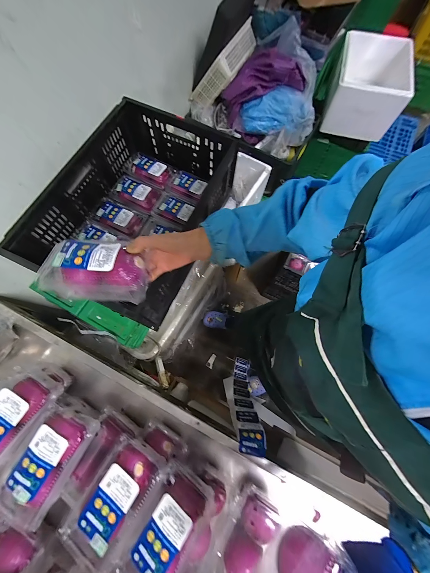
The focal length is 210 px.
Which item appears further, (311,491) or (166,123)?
(166,123)

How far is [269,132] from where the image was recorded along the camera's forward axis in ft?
3.491

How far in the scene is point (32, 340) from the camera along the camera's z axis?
59.0 centimetres

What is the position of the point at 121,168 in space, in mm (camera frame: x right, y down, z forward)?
(-331, -412, 754)

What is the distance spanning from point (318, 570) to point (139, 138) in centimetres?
104.9

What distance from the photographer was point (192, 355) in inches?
51.45

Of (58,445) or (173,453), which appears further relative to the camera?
(173,453)

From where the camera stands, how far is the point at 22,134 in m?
0.508

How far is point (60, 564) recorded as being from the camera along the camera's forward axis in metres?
0.379

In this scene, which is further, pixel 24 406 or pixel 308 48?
pixel 308 48

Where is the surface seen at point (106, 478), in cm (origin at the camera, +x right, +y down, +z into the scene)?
(-18.6, 32.9, 35.2)

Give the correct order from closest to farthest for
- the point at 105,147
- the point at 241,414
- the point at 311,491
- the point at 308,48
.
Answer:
the point at 311,491 → the point at 241,414 → the point at 105,147 → the point at 308,48

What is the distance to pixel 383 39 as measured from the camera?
0.965 metres

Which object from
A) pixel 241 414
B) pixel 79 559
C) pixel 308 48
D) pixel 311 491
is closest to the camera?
pixel 79 559

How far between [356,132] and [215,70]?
2.310 feet

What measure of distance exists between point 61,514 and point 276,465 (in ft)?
1.642

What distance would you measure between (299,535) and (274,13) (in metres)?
1.636

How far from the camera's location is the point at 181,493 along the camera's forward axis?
357mm

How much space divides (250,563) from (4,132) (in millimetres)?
1025

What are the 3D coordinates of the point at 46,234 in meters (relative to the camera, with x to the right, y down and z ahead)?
(-0.472, -0.146, 0.589)

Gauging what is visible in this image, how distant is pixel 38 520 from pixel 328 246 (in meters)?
0.628

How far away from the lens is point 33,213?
545mm

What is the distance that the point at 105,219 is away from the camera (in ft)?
2.261
